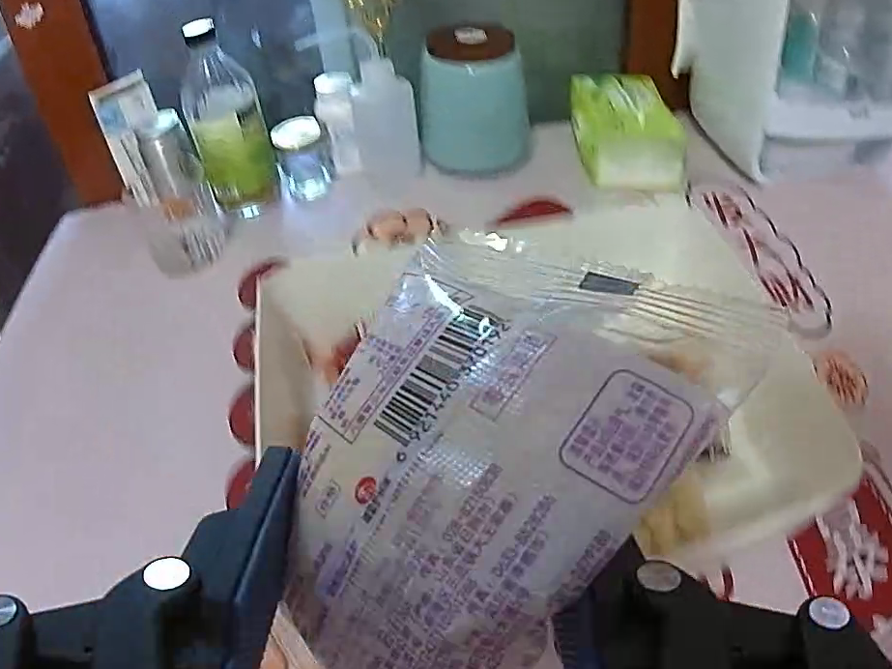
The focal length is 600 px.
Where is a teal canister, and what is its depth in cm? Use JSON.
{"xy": [474, 70], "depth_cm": 50.9}
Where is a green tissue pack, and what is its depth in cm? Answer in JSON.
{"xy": [629, 139], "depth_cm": 51.8}
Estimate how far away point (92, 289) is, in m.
0.547
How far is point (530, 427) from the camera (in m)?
0.088
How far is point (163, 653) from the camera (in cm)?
6.2
